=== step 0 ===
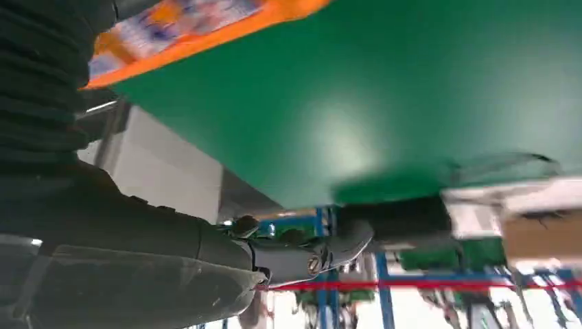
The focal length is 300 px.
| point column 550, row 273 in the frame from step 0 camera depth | 176.0 centimetres. |
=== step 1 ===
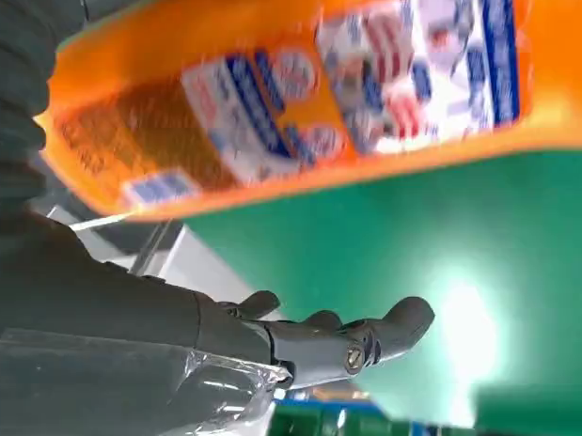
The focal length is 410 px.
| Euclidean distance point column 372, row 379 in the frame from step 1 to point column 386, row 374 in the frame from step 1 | 2.6 centimetres. |
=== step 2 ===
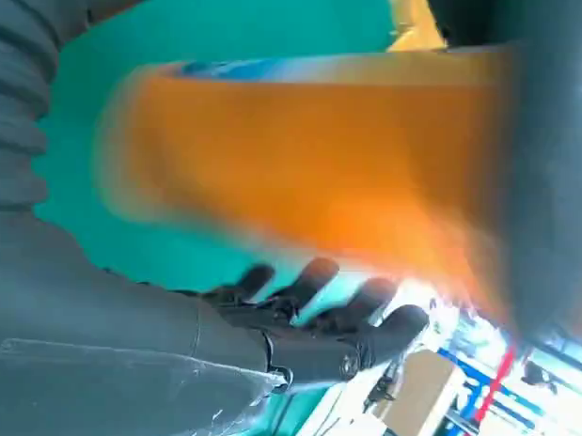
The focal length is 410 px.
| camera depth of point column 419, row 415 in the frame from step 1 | 51.7 centimetres. |
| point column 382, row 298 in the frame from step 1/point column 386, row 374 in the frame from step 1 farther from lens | Point column 386, row 374 in the frame from step 1. |
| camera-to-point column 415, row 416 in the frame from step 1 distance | 52.4 centimetres. |
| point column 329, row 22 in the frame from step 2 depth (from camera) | 37.8 centimetres. |
